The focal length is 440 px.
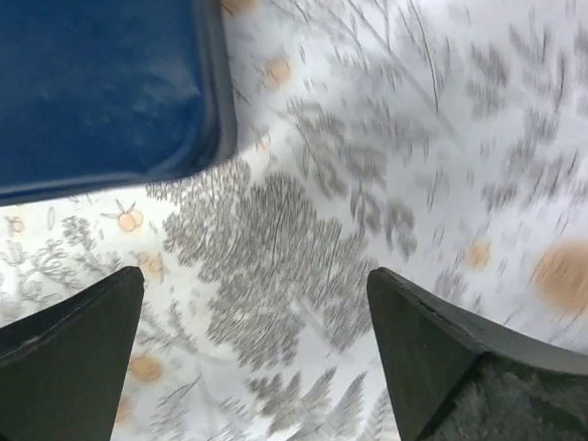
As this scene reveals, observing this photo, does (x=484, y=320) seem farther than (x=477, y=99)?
No

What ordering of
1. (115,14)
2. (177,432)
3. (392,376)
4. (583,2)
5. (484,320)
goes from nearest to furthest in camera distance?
(484,320)
(392,376)
(115,14)
(583,2)
(177,432)

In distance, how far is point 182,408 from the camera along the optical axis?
0.875ft

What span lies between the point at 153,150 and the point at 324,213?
0.105 metres

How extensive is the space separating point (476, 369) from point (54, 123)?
0.174 metres

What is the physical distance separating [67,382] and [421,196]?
0.195m

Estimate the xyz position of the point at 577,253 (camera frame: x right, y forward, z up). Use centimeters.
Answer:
(14.9, 24.2, -1.7)

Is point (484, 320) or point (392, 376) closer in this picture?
point (484, 320)

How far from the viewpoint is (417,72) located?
0.227m

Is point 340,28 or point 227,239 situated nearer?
point 340,28

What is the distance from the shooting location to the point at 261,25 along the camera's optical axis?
225 mm

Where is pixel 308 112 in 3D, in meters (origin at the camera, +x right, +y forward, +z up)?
(0.007, 0.232, 0.057)

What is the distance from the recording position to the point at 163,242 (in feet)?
0.813

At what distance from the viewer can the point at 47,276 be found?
0.254 m

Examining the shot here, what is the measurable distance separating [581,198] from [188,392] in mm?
246

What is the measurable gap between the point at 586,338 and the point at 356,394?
0.423ft

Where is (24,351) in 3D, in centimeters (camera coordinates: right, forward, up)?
(-4.9, 7.4, -2.4)

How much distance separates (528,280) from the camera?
24.5 cm

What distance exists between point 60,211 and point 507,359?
245 mm

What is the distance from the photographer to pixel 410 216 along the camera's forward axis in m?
0.241

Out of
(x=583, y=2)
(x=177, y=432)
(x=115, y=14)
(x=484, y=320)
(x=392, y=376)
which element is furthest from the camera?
(x=177, y=432)

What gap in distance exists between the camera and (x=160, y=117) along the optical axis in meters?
0.170

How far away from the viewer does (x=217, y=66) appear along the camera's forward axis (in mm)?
186
